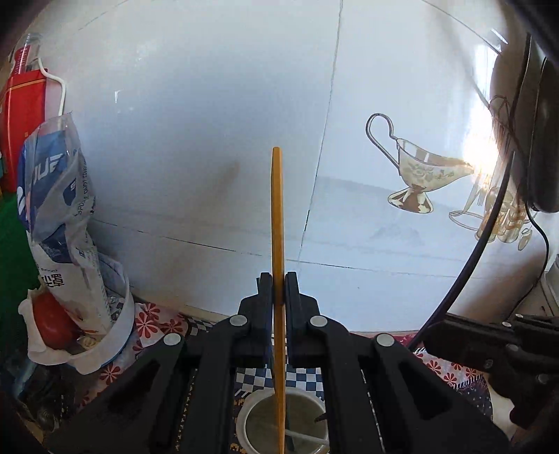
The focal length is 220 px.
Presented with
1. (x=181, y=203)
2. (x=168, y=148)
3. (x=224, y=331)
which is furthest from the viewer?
(x=181, y=203)

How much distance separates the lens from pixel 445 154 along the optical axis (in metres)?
0.15

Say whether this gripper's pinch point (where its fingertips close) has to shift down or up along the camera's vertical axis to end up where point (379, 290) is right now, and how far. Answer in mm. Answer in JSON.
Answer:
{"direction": "down", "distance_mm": 47}

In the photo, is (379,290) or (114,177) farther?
(379,290)

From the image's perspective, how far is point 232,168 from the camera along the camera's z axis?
178 millimetres

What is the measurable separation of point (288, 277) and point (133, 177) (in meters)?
0.20

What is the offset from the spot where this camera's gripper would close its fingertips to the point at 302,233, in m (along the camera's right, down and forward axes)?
(0.022, -0.026, 0.075)

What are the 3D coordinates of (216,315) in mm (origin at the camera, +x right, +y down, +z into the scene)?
(-93, 134, 286)

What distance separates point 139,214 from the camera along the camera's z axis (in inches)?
8.45

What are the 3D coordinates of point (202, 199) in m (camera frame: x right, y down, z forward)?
(-0.075, -0.024, 0.197)

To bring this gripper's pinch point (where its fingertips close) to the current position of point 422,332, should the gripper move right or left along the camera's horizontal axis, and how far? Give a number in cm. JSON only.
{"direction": "right", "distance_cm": 7.0}

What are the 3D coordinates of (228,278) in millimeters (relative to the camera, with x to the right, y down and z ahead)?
(-62, 65, 248)

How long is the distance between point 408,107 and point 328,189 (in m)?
0.10

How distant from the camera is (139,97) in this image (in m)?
0.15

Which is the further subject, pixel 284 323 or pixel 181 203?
pixel 181 203

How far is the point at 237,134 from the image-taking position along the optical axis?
0.16 metres

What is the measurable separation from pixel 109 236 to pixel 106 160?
0.12 metres

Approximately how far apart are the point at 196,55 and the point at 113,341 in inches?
12.39

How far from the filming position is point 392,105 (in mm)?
135

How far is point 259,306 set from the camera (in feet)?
0.29

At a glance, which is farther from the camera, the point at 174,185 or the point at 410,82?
the point at 174,185

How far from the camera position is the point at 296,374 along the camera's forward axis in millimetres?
257

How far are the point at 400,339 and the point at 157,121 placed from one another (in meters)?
0.43

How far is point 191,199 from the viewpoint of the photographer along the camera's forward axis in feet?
0.65

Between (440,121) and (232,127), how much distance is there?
0.596 feet

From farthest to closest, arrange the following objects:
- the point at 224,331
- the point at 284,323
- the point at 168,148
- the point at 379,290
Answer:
1. the point at 379,290
2. the point at 168,148
3. the point at 284,323
4. the point at 224,331

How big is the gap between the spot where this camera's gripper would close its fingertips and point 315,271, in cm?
10.6
